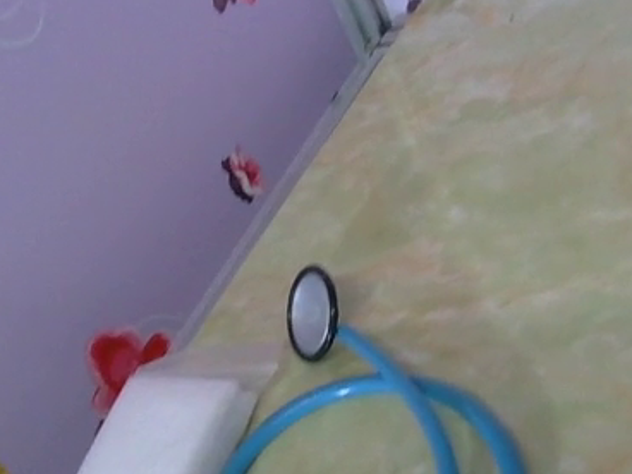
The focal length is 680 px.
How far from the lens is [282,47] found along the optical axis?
1.884 feet

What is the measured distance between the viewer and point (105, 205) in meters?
0.431

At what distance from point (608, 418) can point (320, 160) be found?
0.282 metres

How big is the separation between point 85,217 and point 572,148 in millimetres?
287

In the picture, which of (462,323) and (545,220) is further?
(545,220)

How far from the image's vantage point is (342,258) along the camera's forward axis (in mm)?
373

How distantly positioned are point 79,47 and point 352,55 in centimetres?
30.1

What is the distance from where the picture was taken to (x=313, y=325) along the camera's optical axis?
321 mm

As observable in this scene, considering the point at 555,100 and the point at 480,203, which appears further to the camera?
the point at 555,100

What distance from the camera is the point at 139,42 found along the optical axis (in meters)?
0.456

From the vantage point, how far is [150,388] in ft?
1.060

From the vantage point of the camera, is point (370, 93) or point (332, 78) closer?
point (370, 93)

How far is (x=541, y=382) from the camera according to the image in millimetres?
254

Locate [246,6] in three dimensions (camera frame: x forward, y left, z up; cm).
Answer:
(54.0, 5.5, 18.3)

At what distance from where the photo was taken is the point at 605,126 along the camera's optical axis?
13.90 inches

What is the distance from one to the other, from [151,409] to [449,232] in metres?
0.169

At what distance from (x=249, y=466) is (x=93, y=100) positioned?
254 mm

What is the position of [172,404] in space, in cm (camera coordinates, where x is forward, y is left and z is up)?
(30.9, 6.5, -7.6)

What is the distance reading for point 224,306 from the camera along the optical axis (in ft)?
1.281

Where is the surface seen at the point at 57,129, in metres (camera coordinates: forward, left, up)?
(0.406, 0.153, 0.064)

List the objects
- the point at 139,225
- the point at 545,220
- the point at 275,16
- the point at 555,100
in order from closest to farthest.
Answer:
the point at 545,220 < the point at 555,100 < the point at 139,225 < the point at 275,16

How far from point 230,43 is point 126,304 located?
21.8cm

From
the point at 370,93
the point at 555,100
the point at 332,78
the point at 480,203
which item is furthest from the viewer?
the point at 332,78
